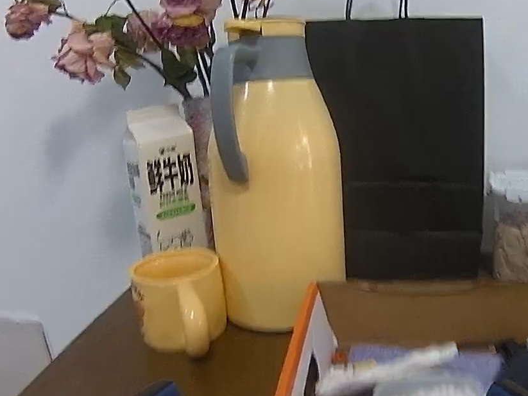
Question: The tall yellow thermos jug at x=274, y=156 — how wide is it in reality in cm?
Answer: 13.0 cm.

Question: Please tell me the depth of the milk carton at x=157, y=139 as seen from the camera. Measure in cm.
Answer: 51.7 cm.

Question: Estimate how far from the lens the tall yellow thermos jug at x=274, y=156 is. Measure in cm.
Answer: 43.4 cm.

